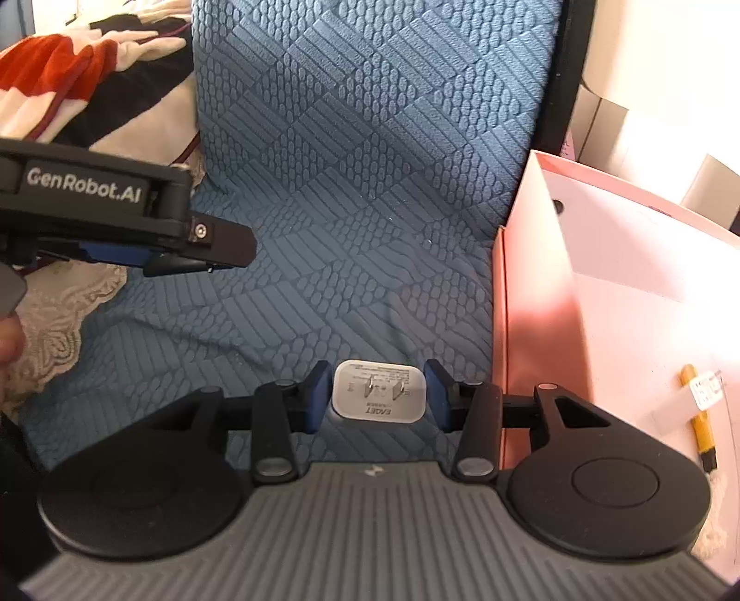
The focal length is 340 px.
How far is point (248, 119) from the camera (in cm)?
30.9
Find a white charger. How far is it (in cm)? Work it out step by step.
Location: (379, 393)
Endpoints: (376, 422), (382, 363)
Apparent size = sqrt((382 - 376)^2 + (422 - 363)^2) = 59 px
Physical size: about 2.2 cm
Distance from the camera = focal length * physical size / apparent size = 340 * 2.2 / 59 = 12.7 cm
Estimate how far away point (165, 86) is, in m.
0.267
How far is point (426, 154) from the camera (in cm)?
30.1
